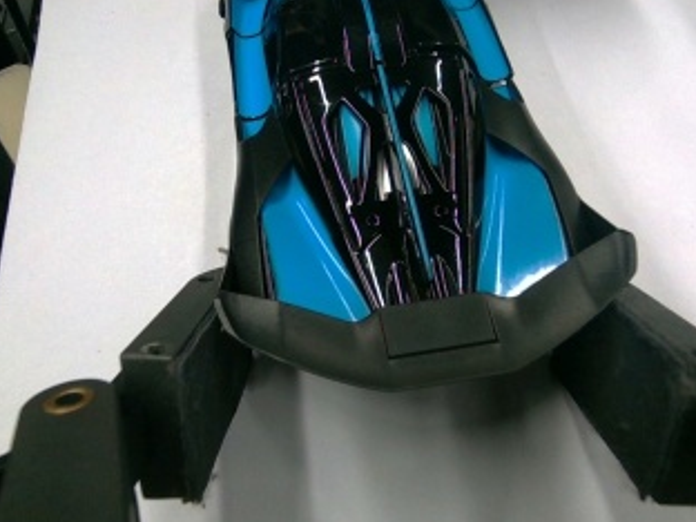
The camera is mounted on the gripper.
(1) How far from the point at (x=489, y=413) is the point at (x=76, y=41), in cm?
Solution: Approximately 16.0 cm
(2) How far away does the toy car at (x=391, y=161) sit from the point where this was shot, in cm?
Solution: Approximately 7.9 cm
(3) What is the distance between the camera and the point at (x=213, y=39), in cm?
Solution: Approximately 15.0 cm
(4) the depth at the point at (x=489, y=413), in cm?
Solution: Approximately 9.9 cm
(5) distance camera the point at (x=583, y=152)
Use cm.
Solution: Approximately 12.6 cm
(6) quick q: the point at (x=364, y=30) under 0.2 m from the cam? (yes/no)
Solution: Yes
